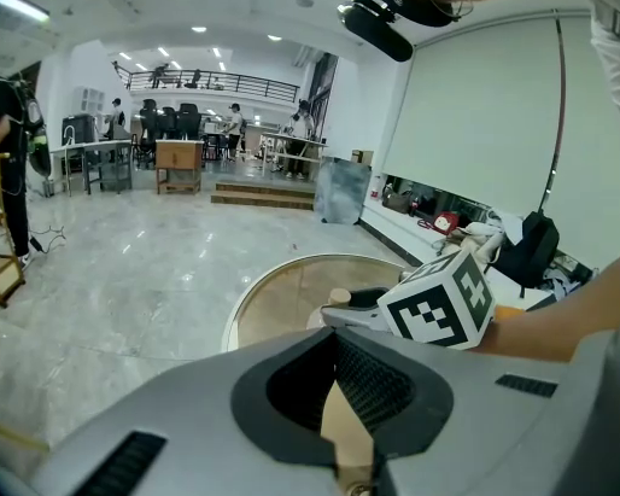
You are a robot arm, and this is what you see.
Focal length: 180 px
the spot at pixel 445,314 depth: 0.4 ft
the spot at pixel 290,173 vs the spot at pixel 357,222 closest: the spot at pixel 357,222
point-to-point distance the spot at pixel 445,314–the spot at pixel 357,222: 7.7 ft
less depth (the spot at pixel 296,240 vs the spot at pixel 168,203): the spot at pixel 296,240
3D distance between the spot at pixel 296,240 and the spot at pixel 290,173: 8.0 ft
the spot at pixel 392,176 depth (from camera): 6.8 ft
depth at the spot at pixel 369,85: 6.4 ft
